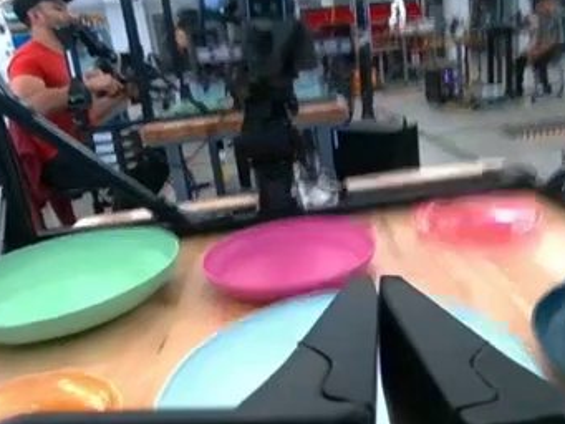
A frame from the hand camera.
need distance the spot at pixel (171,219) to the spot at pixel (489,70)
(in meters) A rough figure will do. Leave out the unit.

4.7

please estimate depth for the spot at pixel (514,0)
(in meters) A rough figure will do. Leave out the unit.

4.6

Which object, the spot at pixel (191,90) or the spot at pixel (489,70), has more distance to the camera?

spot at pixel (489,70)

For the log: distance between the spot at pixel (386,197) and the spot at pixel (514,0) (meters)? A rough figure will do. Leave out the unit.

4.6

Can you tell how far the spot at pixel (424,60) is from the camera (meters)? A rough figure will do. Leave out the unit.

4.9

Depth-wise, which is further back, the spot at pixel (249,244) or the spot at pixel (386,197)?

spot at pixel (386,197)

